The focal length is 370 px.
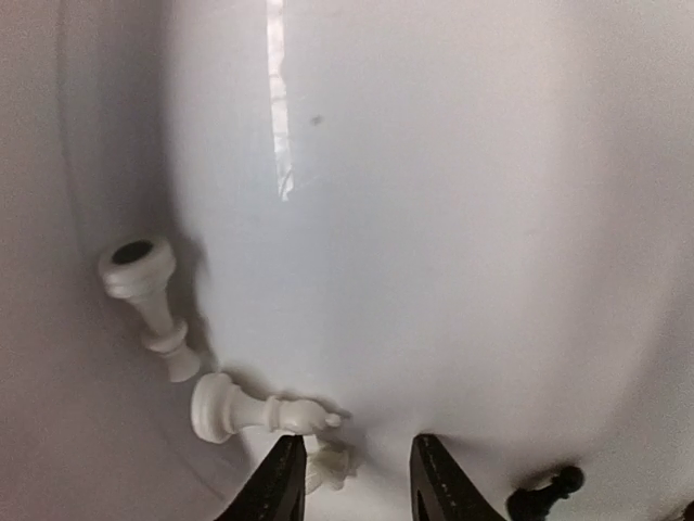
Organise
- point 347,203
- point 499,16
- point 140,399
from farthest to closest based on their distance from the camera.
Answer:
point 140,399 → point 347,203 → point 499,16

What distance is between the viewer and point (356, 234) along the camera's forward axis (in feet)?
0.222

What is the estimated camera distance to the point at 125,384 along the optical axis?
0.083 metres

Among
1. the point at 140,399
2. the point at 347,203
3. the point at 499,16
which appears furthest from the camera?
the point at 140,399

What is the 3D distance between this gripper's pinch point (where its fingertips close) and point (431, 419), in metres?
0.024

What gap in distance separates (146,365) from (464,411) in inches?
3.27

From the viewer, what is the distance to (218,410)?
8.9 cm

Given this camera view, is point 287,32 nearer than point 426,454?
Yes

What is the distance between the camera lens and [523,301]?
64mm

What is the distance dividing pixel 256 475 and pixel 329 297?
0.044 metres

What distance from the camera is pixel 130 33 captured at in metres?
0.055

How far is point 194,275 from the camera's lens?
0.082 m

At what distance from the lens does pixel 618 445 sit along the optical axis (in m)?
0.074

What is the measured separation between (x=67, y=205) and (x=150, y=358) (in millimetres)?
45

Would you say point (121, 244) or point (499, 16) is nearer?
point (499, 16)

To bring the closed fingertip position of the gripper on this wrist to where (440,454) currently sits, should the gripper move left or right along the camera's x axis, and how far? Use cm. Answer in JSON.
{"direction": "right", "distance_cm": 2.0}

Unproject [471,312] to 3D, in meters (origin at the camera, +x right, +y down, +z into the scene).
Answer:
(0.023, 0.010, 0.068)

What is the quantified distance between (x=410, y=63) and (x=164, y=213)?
0.060m

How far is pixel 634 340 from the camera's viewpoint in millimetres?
61

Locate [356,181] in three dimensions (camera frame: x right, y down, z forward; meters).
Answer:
(0.001, -0.013, 0.063)

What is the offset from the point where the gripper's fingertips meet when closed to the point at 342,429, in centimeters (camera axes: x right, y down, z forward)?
(-0.4, -0.7, 0.2)

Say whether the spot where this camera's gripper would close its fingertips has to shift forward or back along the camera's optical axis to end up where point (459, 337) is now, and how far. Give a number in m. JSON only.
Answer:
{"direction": "back", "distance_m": 0.021}

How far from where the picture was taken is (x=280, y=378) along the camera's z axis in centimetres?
9.0

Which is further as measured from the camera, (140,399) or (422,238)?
(140,399)

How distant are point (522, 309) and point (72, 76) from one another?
102mm

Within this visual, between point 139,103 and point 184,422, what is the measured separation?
0.090 m

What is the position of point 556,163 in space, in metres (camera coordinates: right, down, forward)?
(0.033, -0.015, 0.052)
